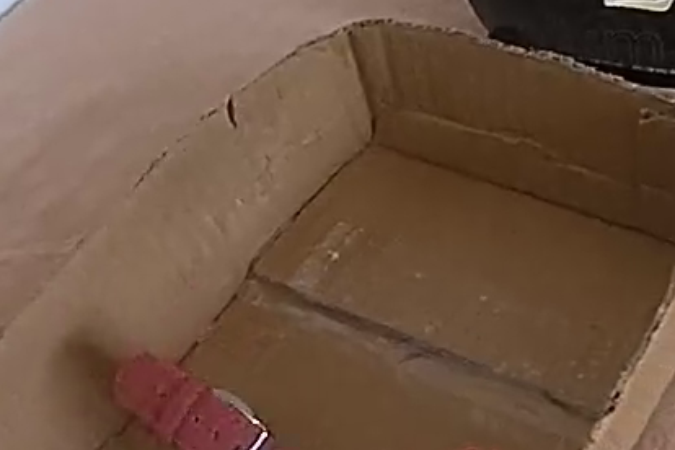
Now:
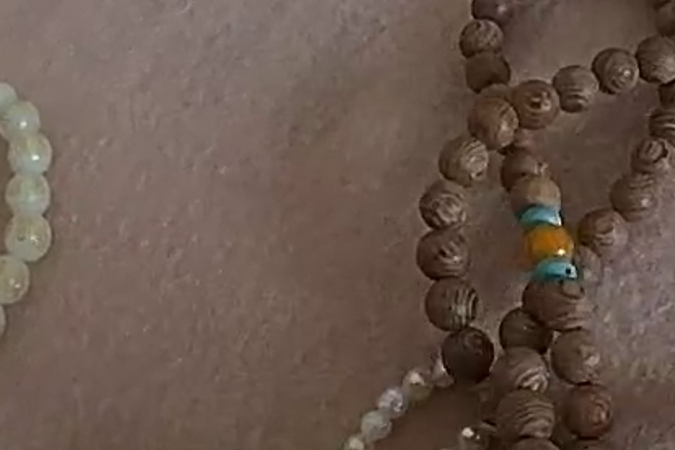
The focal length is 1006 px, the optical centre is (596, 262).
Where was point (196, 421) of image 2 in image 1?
out of view
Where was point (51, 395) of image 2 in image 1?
out of view
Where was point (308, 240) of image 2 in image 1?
out of view
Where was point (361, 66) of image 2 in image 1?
out of view
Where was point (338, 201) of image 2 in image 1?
out of view
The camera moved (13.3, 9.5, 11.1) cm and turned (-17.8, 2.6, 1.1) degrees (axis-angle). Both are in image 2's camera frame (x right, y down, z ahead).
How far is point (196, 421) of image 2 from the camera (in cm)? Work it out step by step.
In image 1: out of view, so can't triangulate
Estimated depth ≈ 12.9 cm
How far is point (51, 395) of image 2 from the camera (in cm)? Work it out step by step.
In image 1: out of view, so can't triangulate
Estimated depth ≈ 13.1 cm
